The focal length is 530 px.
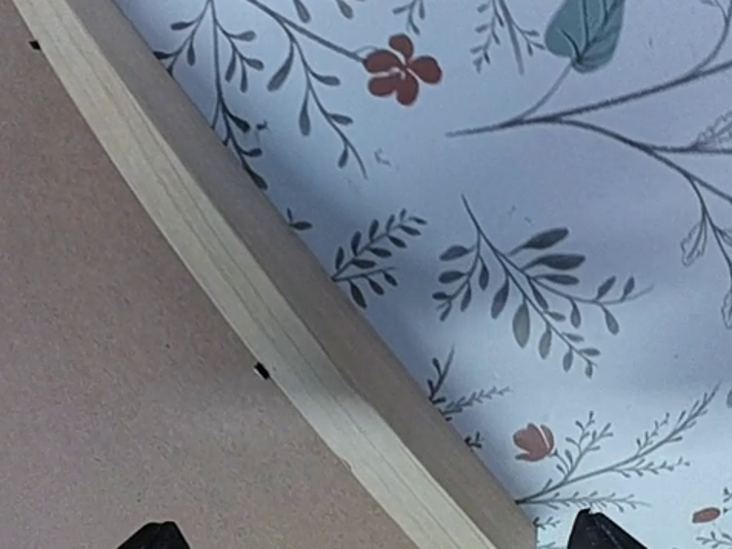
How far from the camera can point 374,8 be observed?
12.3 cm

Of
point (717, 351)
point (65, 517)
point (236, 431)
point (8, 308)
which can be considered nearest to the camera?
point (717, 351)

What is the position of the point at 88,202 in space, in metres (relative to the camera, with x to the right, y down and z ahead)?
(-0.084, -0.022, 0.143)

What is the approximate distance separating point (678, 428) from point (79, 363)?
0.187 metres

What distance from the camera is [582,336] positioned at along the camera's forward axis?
0.123 metres

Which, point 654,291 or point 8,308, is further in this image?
point 8,308

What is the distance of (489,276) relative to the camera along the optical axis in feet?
0.421

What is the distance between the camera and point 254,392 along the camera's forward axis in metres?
0.137

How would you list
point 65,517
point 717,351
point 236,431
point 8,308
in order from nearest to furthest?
point 717,351
point 236,431
point 8,308
point 65,517

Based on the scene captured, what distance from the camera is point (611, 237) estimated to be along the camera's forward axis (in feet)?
0.381

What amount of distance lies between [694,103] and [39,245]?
197 millimetres

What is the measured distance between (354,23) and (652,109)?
0.077m

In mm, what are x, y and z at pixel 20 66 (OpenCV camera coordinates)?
(-117, -71, 142)

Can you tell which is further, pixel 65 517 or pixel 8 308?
pixel 65 517

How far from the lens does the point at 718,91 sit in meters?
0.099

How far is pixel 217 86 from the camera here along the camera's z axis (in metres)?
0.143

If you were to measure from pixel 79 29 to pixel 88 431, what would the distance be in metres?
0.136

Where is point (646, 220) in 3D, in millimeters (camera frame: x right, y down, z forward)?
(67, -13, 112)

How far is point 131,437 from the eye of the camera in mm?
159

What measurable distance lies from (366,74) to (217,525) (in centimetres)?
14.5

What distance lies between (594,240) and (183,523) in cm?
15.8

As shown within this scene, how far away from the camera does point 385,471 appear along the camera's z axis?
0.120 meters

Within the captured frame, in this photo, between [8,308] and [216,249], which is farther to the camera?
[8,308]
